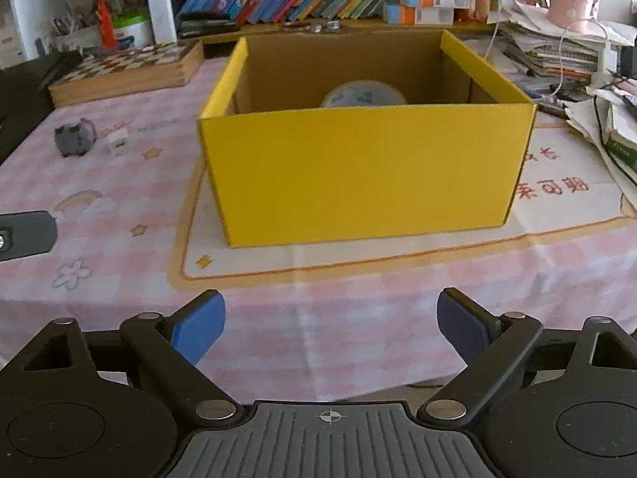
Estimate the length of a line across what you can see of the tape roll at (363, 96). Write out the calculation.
Real size ≈ 7.6 cm
Edges: (327, 94), (400, 92)
Size in the image = √((400 - 327)² + (94 - 92)²) = 73 px
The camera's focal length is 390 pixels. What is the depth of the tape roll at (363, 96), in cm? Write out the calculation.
Depth = focal length × real size / size in the image = 390 × 7.6 / 73 = 40.6 cm
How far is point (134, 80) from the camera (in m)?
0.581
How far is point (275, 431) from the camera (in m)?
0.051
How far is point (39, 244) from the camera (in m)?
0.134
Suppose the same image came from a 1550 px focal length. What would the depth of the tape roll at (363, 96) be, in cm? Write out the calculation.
Depth = focal length × real size / size in the image = 1550 × 7.6 / 73 = 161.4 cm
